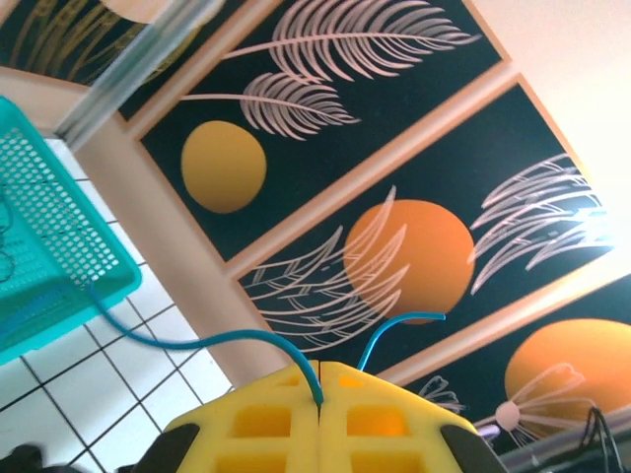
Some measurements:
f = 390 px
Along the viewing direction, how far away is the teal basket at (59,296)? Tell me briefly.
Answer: I'd estimate 576mm.
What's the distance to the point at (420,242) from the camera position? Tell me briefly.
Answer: I'd say 690mm.
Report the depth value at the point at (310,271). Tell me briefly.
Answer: Estimated at 755mm.
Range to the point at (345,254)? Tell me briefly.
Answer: Estimated at 730mm.
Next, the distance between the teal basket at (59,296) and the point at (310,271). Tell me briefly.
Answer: My estimate is 413mm.
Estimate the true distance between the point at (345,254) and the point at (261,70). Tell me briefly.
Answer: roughly 369mm
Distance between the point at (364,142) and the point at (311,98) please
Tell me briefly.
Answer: It comes to 124mm.
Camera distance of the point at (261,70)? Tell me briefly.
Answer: It's 702mm away.
